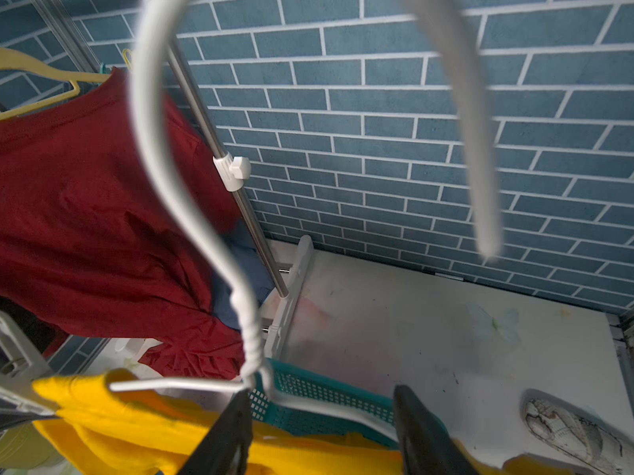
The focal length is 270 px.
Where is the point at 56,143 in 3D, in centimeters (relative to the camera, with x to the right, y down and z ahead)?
(-38.8, -13.1, 40.3)

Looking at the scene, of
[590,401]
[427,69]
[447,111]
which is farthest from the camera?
[590,401]

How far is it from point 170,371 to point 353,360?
419 millimetres

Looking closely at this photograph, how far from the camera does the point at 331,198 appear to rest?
64.7 centimetres

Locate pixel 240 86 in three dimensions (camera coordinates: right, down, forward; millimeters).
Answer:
(-148, -272, 528)

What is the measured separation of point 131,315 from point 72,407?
379mm

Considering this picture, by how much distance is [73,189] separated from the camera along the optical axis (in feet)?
1.383

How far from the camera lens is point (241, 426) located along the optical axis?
7.9 centimetres

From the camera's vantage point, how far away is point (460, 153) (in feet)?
1.528

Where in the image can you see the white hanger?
[164,173]

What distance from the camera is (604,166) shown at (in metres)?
0.397

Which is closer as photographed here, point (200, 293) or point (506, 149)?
point (506, 149)

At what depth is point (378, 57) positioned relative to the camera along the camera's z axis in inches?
16.14

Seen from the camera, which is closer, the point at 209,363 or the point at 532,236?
the point at 532,236

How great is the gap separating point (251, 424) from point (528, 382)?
635mm

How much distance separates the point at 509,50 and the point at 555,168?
192mm

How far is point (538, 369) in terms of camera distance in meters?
0.519

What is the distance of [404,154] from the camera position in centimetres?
50.5
